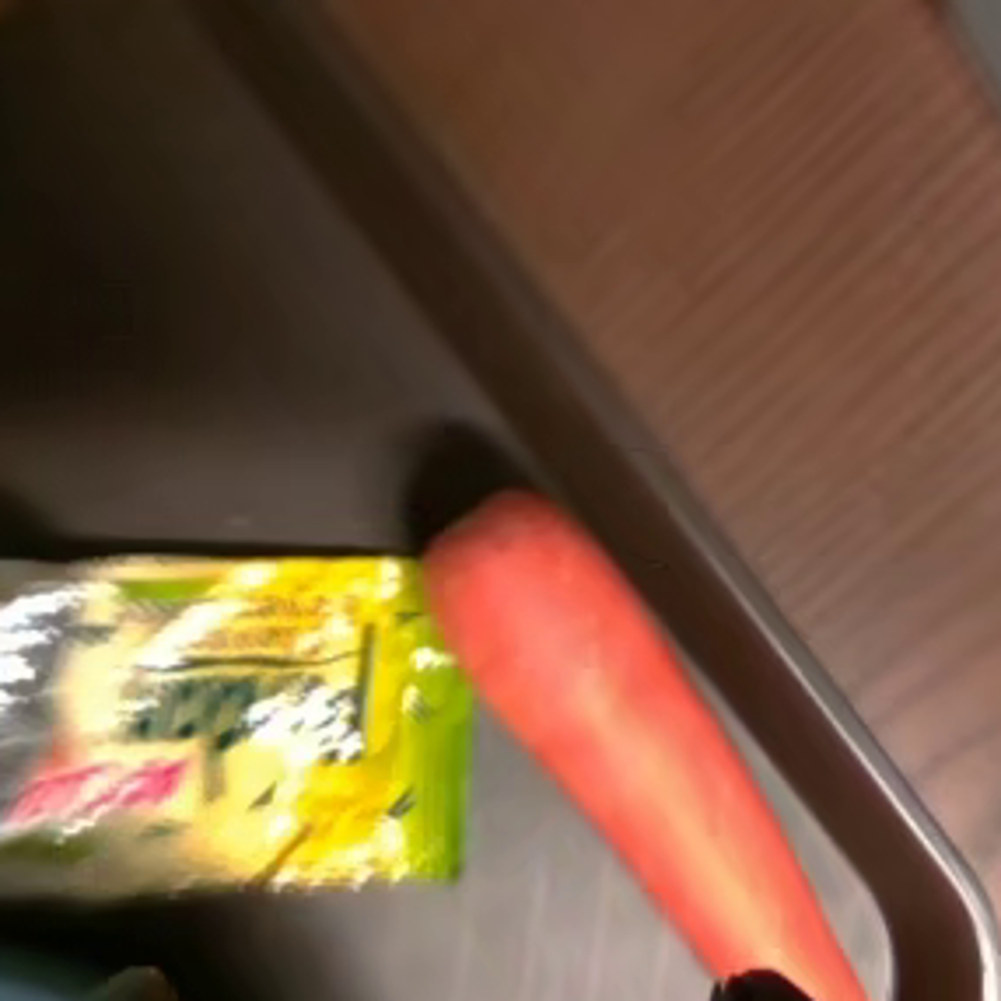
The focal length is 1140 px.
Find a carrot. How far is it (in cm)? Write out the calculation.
Pixel: (551, 628)
Edge pixels: (610, 838), (733, 746)
Span in the image = √((733 − 610)² + (838 − 746)²) = 154 px
Actual span ≈ 2.5 cm
Distance from the camera = focal length × actual span / span in the image = 1140 × 2.5 / 154 = 18.5 cm
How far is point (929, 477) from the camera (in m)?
0.204
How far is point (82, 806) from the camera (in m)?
0.178
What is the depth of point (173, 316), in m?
0.183
